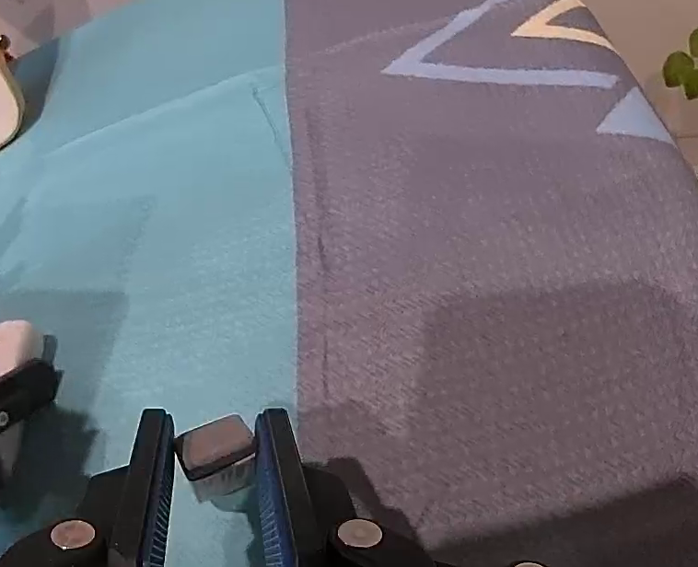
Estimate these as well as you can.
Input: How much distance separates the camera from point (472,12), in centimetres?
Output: 26.6 centimetres
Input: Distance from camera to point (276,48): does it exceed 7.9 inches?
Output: yes
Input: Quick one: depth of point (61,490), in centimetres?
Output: 17.4 centimetres
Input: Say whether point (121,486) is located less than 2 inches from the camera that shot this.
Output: no
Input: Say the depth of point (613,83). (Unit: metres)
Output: 0.214 metres
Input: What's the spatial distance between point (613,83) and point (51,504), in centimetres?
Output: 27.7 centimetres
